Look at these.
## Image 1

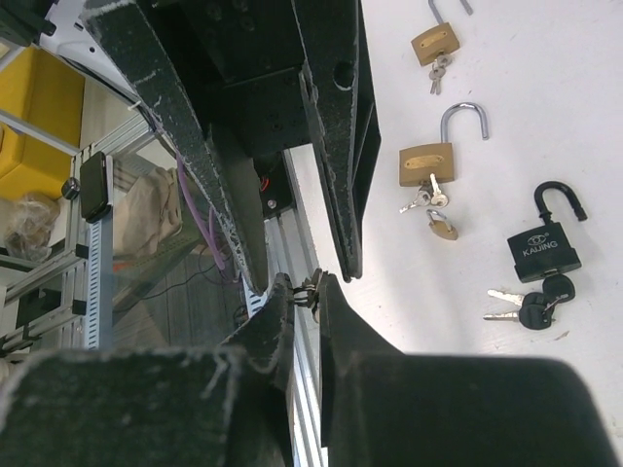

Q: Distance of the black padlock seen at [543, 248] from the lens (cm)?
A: It's roughly 38.0 centimetres from the lens.
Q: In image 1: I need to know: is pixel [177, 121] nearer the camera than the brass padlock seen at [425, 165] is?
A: Yes
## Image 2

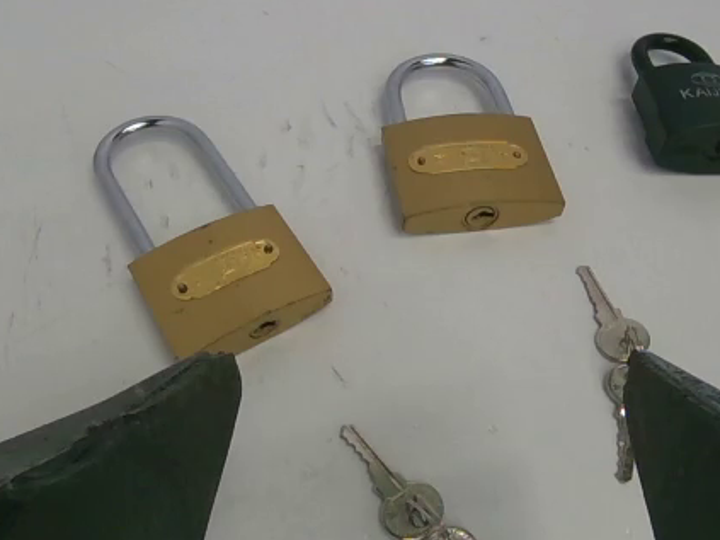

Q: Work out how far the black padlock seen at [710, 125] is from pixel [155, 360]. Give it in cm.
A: They're about 24.0 centimetres apart.
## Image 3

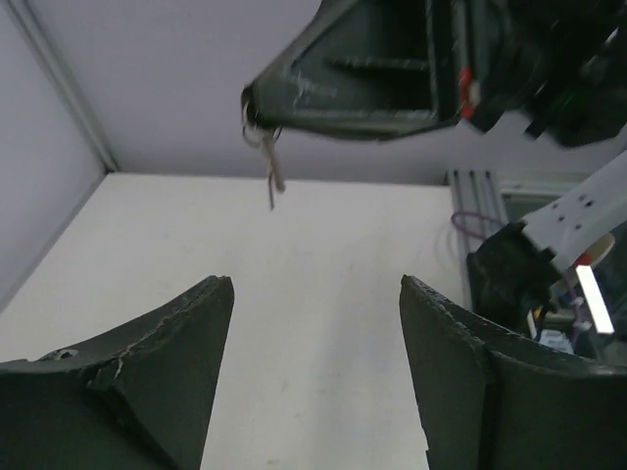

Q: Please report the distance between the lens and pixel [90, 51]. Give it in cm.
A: Close to 66.6 centimetres.
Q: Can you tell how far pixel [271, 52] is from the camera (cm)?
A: I'd estimate 62.0 centimetres.
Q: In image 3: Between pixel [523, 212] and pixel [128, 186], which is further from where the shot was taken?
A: Pixel [128, 186].
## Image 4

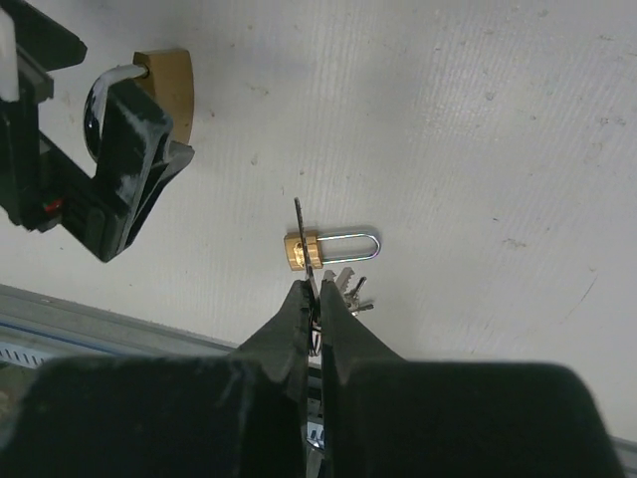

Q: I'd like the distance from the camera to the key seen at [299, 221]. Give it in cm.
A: It's about 28.2 centimetres away.
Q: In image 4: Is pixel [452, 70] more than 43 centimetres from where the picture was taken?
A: No
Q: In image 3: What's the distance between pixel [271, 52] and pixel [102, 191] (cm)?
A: 43.7 centimetres or so.
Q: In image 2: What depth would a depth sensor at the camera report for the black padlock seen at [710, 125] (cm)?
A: It's about 27.2 centimetres away.
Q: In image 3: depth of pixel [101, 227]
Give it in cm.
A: Pixel [101, 227] sits about 69.7 centimetres away.
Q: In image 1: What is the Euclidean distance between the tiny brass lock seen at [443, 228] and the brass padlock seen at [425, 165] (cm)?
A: Estimated: 9.0 centimetres.
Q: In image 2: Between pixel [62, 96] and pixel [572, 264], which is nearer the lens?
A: Closer: pixel [572, 264]
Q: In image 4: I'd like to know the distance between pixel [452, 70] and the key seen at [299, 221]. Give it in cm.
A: Around 14.0 centimetres.
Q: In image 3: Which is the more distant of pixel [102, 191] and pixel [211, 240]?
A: Pixel [102, 191] is further away.
